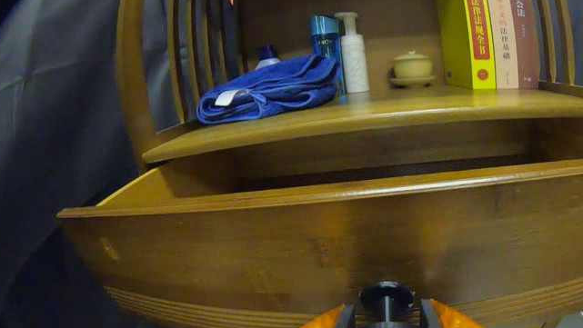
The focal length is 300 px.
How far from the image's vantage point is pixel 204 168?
1.311 ft

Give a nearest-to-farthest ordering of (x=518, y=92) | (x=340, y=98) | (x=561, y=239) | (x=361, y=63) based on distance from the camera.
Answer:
(x=561, y=239), (x=518, y=92), (x=340, y=98), (x=361, y=63)

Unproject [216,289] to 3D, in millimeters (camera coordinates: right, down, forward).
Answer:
(-51, 84, 166)

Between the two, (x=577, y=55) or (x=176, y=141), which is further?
(x=577, y=55)

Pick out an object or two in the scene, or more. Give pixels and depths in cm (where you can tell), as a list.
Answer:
- wooden countertop (379, 111): 25.5 cm
- white pump bottle (353, 52): 50.1 cm
- dark round knob (386, 315)
- wooden drawer (389, 240): 12.4 cm
- folded blue towel (271, 88): 35.7 cm
- small lidded cup (412, 68): 45.2 cm

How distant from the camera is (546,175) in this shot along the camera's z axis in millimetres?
95

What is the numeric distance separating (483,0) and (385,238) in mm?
437

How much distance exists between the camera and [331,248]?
13.3 centimetres

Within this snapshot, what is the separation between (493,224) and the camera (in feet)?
0.354

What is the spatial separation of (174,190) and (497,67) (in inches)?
18.71

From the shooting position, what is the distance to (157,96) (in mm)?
857

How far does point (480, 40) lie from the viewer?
1.100ft

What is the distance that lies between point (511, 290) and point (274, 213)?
5.35 inches

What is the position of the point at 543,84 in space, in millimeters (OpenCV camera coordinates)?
(356, -153, 310)

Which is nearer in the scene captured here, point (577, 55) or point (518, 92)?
point (518, 92)

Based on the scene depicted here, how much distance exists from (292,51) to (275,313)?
1.810 feet

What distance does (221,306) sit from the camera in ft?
0.563

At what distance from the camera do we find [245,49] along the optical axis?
23.31 inches
